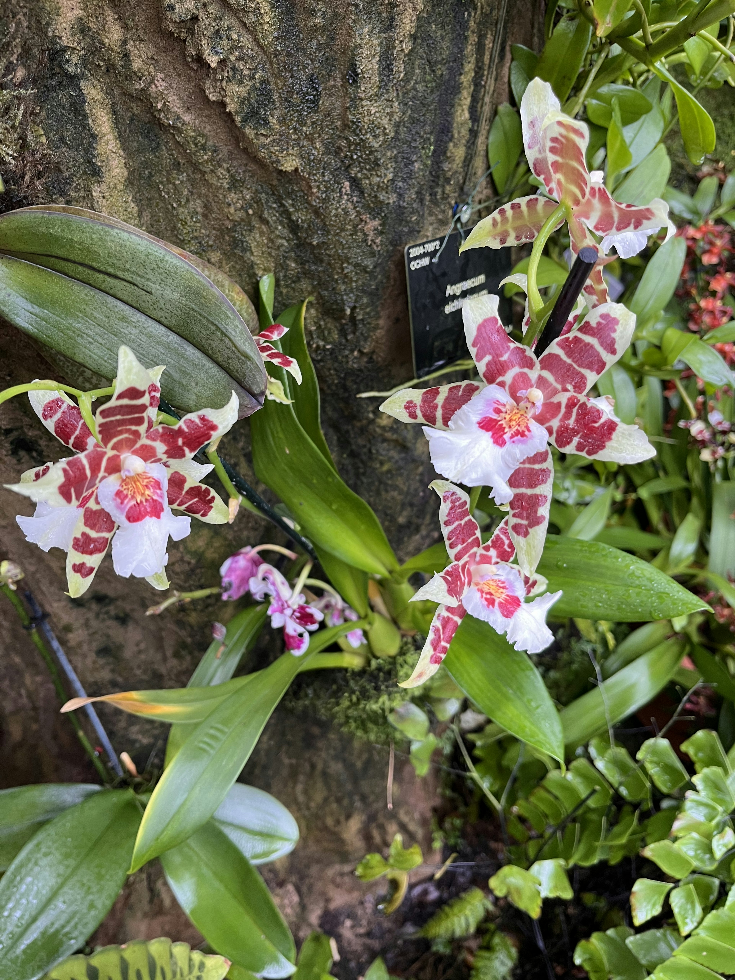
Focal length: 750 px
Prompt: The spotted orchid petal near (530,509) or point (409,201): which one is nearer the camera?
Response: The spotted orchid petal near (530,509)

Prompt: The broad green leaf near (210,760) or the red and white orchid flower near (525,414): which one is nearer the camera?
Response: The red and white orchid flower

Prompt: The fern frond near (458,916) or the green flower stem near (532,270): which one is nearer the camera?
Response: The green flower stem

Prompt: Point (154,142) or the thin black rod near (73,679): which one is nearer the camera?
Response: Point (154,142)

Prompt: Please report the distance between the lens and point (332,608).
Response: 0.399 meters

